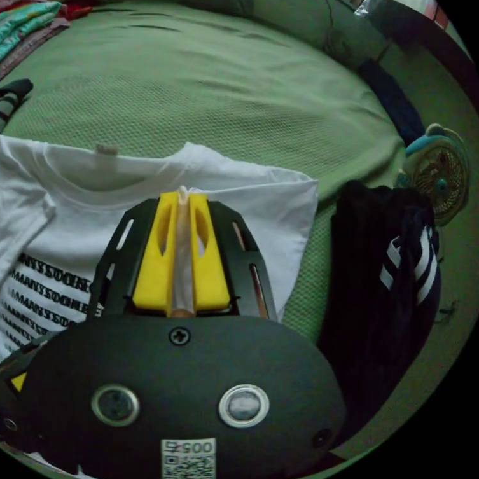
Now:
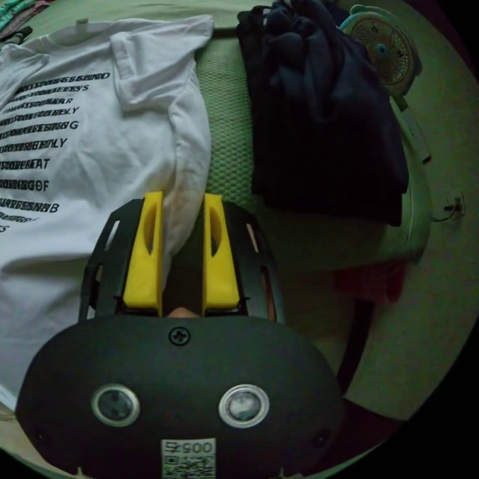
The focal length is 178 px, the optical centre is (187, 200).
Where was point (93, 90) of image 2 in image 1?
hidden
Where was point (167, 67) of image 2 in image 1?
hidden
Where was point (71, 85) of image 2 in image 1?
hidden
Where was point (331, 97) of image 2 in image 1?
moved
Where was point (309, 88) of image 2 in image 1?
moved
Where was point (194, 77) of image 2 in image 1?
hidden
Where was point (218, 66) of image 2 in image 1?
[305, 291]
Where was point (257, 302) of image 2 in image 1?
on the gripper
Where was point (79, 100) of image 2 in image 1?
hidden
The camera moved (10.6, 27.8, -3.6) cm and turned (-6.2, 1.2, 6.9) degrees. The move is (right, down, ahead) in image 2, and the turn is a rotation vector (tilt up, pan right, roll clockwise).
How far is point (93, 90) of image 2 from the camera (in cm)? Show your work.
In image 1: hidden, so can't triangulate
Depth by eye ≈ 20.1 cm
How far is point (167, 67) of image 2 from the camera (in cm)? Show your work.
In image 1: hidden, so can't triangulate
Depth by eye ≈ 19.6 cm
